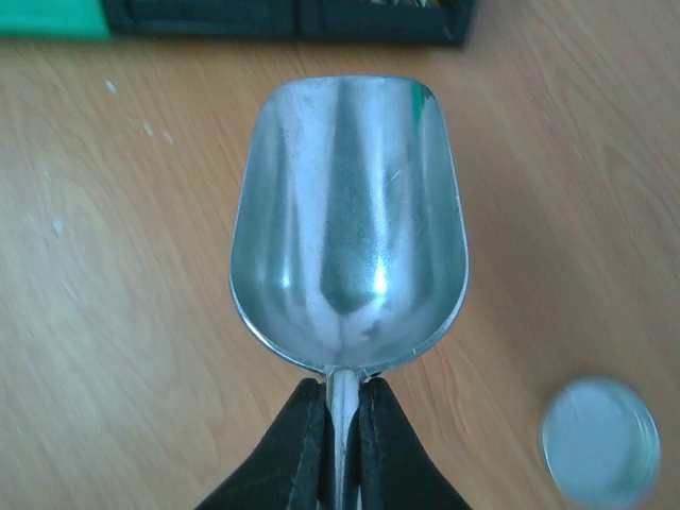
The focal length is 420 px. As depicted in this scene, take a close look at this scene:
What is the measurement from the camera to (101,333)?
0.27 m

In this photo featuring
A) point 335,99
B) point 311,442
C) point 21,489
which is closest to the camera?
point 311,442

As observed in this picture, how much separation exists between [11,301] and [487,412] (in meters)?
0.33

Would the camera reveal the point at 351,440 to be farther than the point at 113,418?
No

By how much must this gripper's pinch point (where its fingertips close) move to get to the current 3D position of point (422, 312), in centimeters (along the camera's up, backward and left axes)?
(2.0, -0.3, -1.8)

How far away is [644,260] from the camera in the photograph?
0.32m

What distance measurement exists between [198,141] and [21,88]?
0.12 meters

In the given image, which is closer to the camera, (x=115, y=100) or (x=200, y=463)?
(x=200, y=463)

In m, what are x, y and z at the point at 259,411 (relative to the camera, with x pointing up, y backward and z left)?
(-0.104, -0.275, 0.054)

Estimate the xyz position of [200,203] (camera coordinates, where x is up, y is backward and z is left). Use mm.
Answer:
(35, -288, 97)

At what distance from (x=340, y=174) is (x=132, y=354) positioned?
0.22 m

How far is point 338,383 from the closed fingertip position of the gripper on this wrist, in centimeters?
1.7

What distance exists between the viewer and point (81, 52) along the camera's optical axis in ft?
0.96

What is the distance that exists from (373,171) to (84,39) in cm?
29.2

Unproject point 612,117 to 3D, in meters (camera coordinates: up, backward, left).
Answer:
(0.111, -0.334, -0.221)

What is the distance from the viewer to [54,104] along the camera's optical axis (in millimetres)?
286

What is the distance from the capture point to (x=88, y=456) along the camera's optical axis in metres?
0.26

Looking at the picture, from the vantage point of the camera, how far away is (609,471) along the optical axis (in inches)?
11.53

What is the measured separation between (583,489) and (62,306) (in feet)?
1.24

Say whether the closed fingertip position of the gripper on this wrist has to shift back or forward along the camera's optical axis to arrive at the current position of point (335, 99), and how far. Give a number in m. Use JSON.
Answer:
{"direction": "forward", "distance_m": 0.031}

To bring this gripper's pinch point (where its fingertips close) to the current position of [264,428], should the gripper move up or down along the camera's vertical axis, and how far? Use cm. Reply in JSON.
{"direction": "down", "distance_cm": 8.2}

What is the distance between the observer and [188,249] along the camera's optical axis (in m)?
0.28

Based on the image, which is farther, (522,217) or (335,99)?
(522,217)

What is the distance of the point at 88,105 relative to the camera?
28.8cm

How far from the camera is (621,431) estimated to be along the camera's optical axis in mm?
298

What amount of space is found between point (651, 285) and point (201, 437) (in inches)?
13.73

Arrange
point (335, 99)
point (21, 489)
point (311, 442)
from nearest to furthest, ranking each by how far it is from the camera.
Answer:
point (311, 442)
point (335, 99)
point (21, 489)
